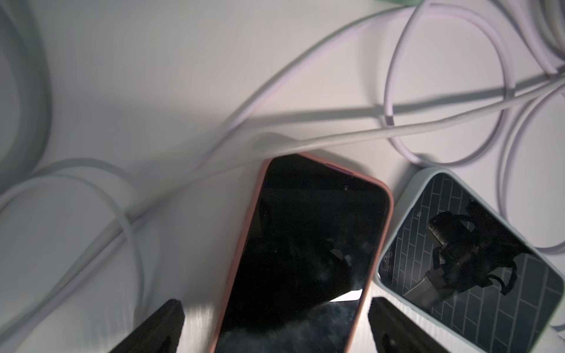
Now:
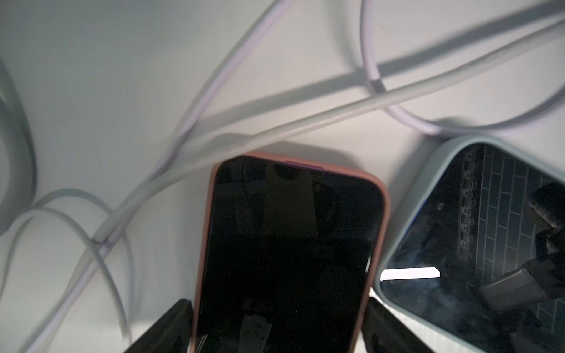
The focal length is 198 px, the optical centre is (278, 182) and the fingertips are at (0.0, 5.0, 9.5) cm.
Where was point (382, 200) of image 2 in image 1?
[388, 203]
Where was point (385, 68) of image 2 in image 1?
[395, 108]
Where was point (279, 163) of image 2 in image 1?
[320, 165]
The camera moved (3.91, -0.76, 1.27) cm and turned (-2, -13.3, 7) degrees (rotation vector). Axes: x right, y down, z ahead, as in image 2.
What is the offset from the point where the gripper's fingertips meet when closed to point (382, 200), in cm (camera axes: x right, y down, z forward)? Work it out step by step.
Match in image 1: (388, 203)
Lens distortion: small
Corrected for the turn = (388, 203) rotated by (2, 13.3, -7) degrees = (460, 180)
Disparity in x = 460 - 382 = 78 px
Pixels from centre = 460 - 278 = 182 px
Depth = (focal length · move right - pixels from centre · move ahead) / disparity = (198 · 3.91 - 182 · 1.27) / 78 = (774.18 - 231.14) / 78 = 543.04 / 78 = 7.0 cm
Right of the camera = (x - centre x) · depth / focal length = (382 - 278) · 7.0 / 198 = 3.7 cm
Down from the camera = (y - centre y) · depth / focal length = (200 - 182) · 7.0 / 198 = 0.6 cm
Offset = (right, down, depth) - fingertips = (3.7, 0.6, 7.0) - (0.0, 5.0, 9.5) = (3.7, -4.4, -2.5) cm
If I closed now, would that point be between the fingertips? no
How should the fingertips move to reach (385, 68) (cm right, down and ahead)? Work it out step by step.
Match in image 1: (395, 108)
Lens distortion: small
Corrected for the turn = (395, 108) rotated by (2, 13.3, -7) degrees = (458, 65)
Disparity in x = 458 - 385 = 73 px
Pixels from centre = 458 - 278 = 180 px
Depth = (focal length · move right - pixels from centre · move ahead) / disparity = (198 · 3.91 - 180 · 1.27) / 73 = (774.18 - 228.6) / 73 = 545.58 / 73 = 7.5 cm
Right of the camera ≈ 4.1 cm
Down from the camera ≈ -4.1 cm
Offset = (right, down, depth) - fingertips = (4.1, -4.1, 7.5) - (0.0, 5.0, 9.5) = (4.1, -9.1, -2.0) cm
If I closed now, would that point be between the fingertips? no
